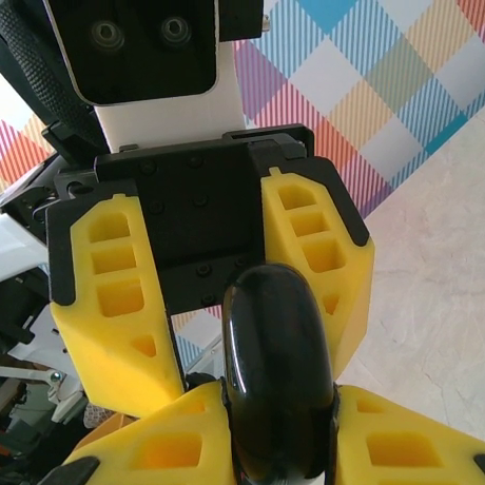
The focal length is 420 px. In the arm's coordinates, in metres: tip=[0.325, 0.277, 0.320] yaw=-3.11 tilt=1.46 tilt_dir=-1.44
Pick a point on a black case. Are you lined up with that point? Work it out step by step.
Black case: pixel (277, 337)
Where the gripper would land, going straight down: below the picture
Offset right in the picture ≈ 0.017 m
Offset up in the picture ≈ -0.004 m
Picture right, in the arm's axes = (cos(yaw), sin(yaw)) = (cos(-3.11), sin(-3.11)) = (-1.000, -0.032)
Picture up, in the arm's axes = (-sin(yaw), cos(yaw)) = (0.032, -1.000)
Move = offset right · picture right + offset up · picture up = 0.017 · (-1.000, -0.032) + (-0.004) · (0.032, -1.000) = (-0.017, 0.003) m
New position = tip + move = (0.325, 0.277) + (-0.017, 0.003) = (0.308, 0.280) m
Distance to move = √((-0.017)² + 0.003²) = 0.017 m
Lined up (within 0.02 m)? 0.017 < 0.02, so yes
